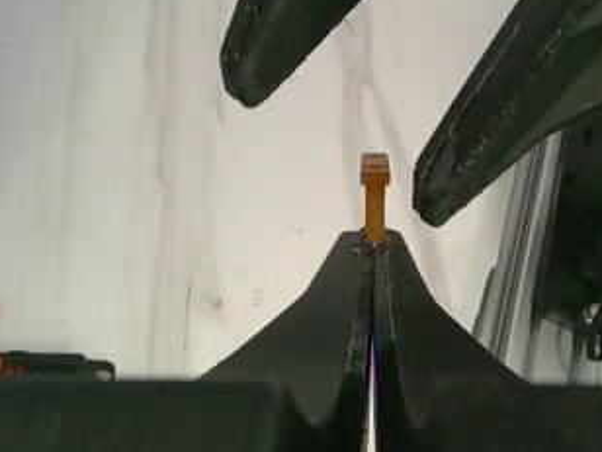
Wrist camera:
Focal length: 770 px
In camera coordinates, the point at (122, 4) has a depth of 19.2 in.
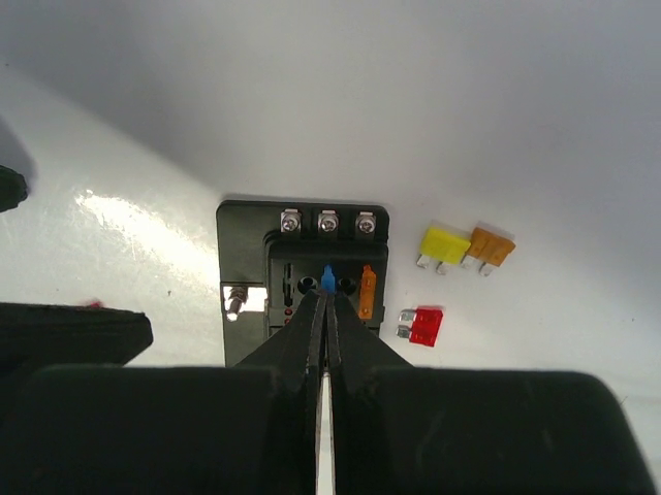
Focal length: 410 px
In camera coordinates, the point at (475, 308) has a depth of 7.4 in.
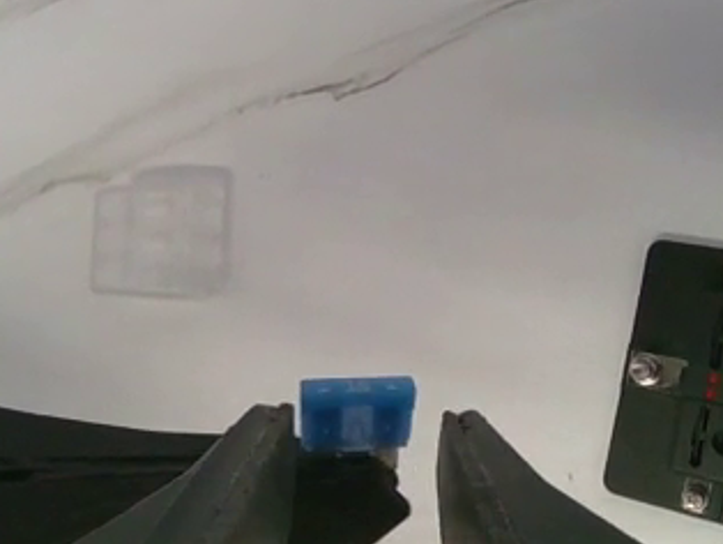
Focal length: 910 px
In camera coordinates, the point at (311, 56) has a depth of 14.9 in.
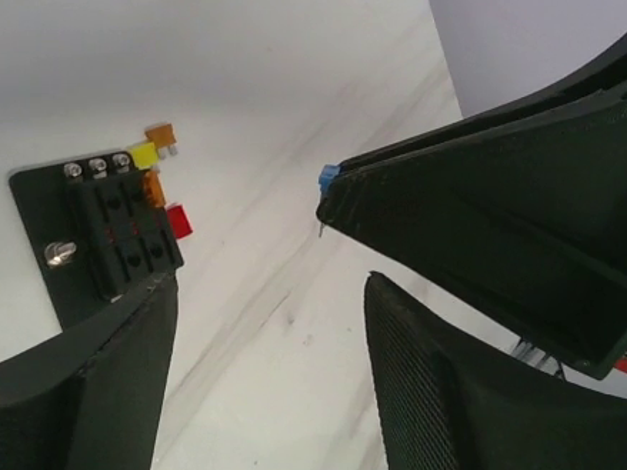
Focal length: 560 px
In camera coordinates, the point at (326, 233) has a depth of 16.9 in.
